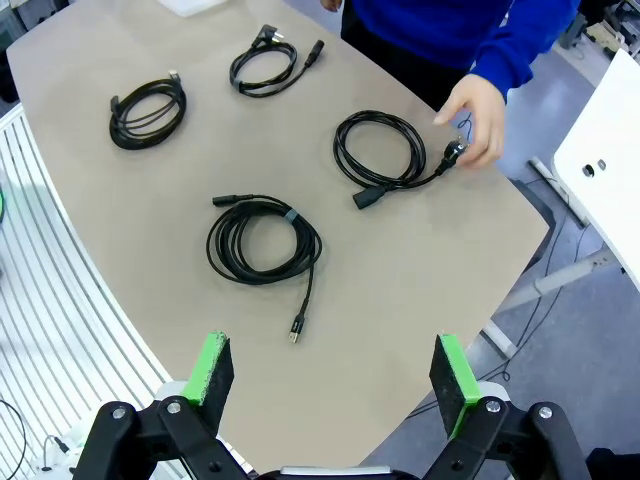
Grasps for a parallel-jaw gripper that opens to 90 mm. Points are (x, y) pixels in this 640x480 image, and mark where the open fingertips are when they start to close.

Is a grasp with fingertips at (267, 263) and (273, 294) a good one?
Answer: Yes

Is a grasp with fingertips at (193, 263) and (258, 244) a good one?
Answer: Yes

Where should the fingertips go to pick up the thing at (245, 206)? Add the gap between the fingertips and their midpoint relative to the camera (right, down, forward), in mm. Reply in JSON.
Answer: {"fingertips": [[288, 237], [289, 294]], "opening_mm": 78, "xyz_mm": [-41, 24, 470]}

